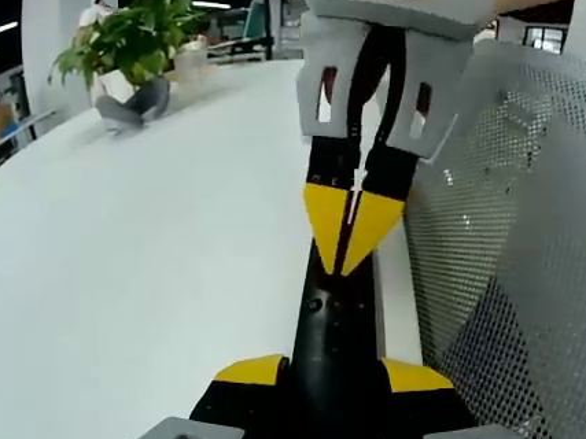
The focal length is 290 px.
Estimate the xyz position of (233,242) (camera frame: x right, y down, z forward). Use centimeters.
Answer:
(-4.4, 1.7, 21.1)

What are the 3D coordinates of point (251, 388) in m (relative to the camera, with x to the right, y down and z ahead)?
(-0.015, 0.056, 0.084)

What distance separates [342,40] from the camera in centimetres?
11.7

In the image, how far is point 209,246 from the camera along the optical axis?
20.8 cm

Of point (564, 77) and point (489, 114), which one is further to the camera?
point (489, 114)

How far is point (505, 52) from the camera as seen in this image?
0.520ft

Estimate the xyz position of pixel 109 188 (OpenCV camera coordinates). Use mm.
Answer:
(-228, -36, 303)

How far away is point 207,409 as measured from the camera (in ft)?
0.236

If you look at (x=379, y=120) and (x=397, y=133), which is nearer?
(x=397, y=133)

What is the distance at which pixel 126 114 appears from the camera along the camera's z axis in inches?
18.00

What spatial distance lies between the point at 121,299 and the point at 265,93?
0.571m

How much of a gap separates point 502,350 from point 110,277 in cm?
26.1

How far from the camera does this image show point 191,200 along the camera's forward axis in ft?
0.859

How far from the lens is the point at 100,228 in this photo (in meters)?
0.237

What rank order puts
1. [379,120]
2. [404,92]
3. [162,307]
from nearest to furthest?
[404,92] → [162,307] → [379,120]

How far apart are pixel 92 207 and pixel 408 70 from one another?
1.074 feet

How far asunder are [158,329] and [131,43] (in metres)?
0.587

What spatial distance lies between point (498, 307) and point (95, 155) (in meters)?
0.572

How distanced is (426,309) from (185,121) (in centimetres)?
49.8

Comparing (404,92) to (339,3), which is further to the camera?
(404,92)

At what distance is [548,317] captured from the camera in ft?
0.312

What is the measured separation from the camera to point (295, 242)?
0.672 ft

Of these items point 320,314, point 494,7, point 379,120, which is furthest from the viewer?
point 379,120
